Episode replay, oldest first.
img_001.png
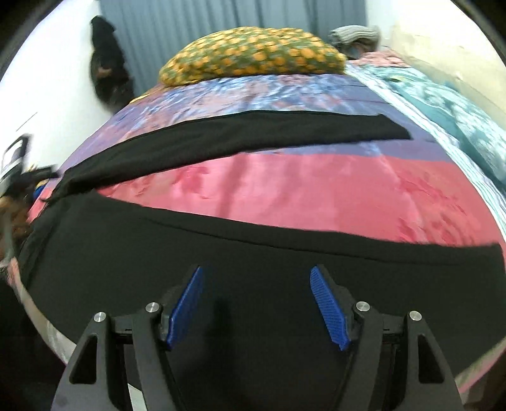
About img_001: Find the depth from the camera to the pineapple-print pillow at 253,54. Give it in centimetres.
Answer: Roughly 63.1 cm
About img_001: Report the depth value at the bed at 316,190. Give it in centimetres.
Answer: Roughly 20.9 cm
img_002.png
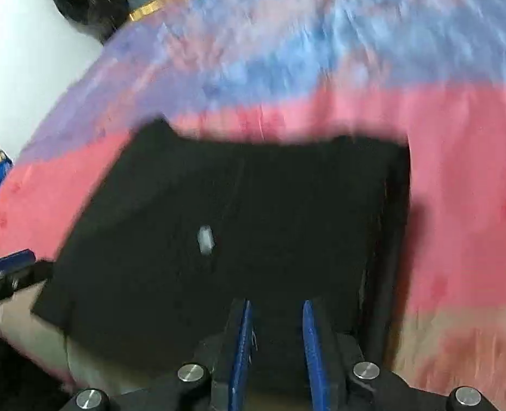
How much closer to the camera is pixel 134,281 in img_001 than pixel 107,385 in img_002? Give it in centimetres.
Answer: 12.5 cm
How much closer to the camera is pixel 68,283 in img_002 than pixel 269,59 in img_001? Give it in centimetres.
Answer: 37.5 cm
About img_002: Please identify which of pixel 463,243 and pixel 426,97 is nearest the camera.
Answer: Pixel 463,243
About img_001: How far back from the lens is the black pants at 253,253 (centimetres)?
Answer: Roughly 15.7 cm
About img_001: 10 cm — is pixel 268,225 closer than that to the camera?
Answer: Nope
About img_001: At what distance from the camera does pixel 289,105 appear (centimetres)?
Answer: Roughly 40.6 cm
